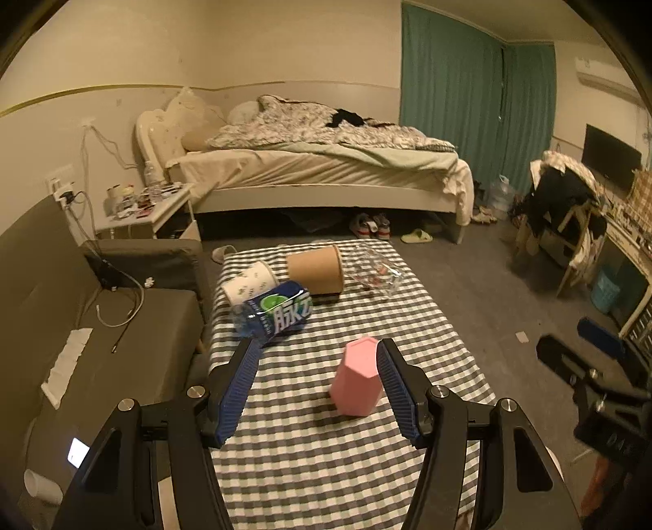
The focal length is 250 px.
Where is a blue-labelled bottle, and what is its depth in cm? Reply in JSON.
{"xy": [281, 308], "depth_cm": 34.6}
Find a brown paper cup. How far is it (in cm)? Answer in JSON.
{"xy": [316, 269], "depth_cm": 40.7}
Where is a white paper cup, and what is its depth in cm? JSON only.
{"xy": [256, 280], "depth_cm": 39.3}
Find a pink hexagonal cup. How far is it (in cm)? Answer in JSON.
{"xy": [356, 387], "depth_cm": 24.1}
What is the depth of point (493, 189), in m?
2.14
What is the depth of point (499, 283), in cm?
130.5
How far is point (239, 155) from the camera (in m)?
1.28
